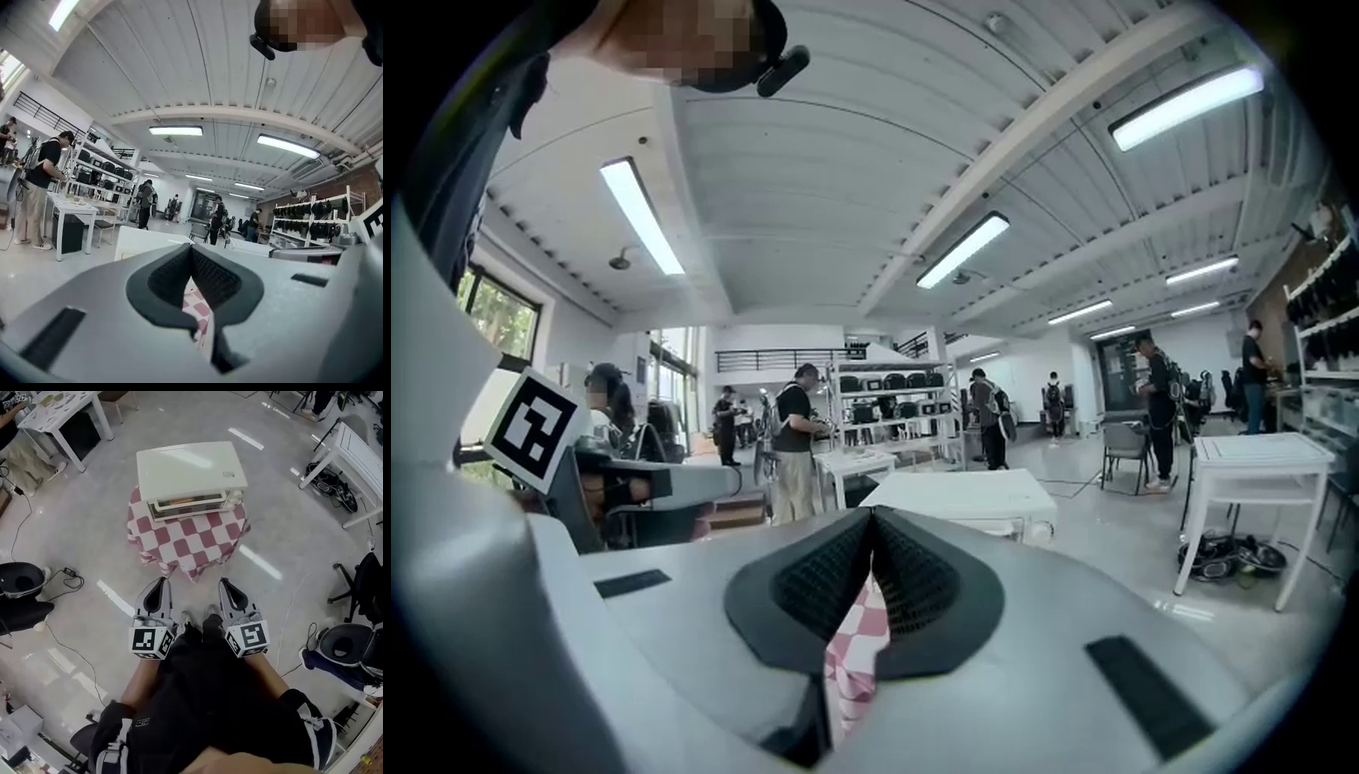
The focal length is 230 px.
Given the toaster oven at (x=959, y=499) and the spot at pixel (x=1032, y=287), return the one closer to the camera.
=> The toaster oven at (x=959, y=499).
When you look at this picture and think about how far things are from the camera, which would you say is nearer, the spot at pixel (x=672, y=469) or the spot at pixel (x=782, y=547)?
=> The spot at pixel (x=782, y=547).
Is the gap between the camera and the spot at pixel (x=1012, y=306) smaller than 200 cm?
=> No.
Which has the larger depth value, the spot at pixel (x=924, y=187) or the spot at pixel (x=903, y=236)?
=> The spot at pixel (x=903, y=236).
